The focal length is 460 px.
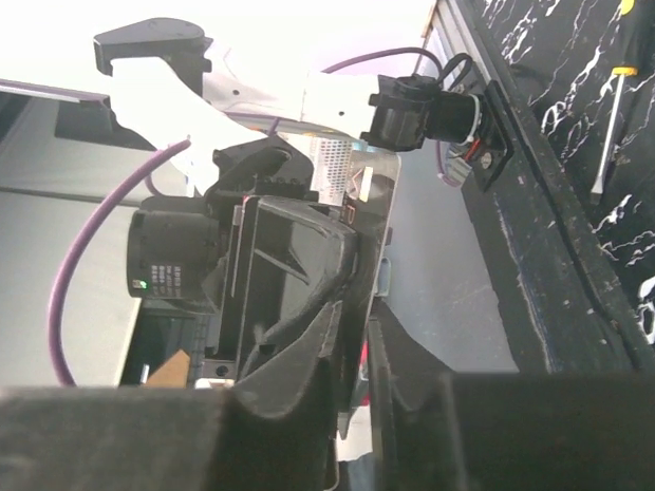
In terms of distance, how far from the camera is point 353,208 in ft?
0.490

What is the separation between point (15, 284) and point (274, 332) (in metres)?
3.251

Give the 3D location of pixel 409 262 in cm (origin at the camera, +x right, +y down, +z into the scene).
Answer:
(14.5, 3.0, 79.7)

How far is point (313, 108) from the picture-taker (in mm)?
514

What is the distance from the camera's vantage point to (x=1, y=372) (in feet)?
8.435

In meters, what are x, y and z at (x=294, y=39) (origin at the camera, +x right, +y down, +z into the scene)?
(-0.057, -0.359, 0.804)

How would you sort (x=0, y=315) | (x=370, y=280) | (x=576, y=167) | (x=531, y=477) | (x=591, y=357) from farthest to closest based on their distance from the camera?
(x=0, y=315) > (x=576, y=167) > (x=591, y=357) > (x=370, y=280) > (x=531, y=477)

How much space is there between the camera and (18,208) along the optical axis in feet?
10.412

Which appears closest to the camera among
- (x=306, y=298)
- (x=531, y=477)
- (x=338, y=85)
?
(x=531, y=477)

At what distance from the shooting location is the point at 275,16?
77.1 cm

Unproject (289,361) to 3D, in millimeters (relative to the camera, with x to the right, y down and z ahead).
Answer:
(-7, 23, 91)

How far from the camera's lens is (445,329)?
62.5 centimetres

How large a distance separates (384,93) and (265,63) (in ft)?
0.442

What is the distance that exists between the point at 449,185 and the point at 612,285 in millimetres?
339

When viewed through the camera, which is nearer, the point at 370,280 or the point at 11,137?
the point at 370,280

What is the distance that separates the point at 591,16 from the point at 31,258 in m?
3.336

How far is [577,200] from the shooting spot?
1.250 ft

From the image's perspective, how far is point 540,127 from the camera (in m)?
0.445

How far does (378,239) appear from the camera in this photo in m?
0.141

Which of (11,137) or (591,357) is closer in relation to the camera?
(591,357)

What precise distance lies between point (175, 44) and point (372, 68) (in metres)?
0.467

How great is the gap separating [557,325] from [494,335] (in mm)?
105
